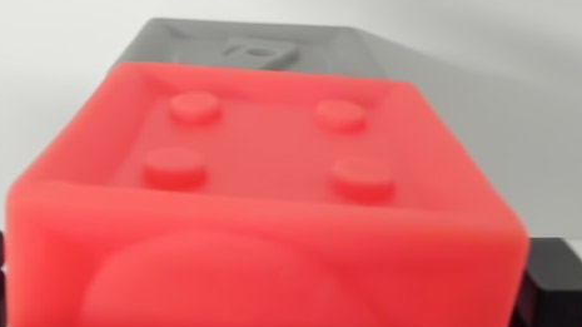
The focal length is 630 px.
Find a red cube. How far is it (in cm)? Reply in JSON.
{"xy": [225, 226], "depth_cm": 6.5}
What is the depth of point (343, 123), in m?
0.088
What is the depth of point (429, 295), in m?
0.067
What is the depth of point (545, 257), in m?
0.098
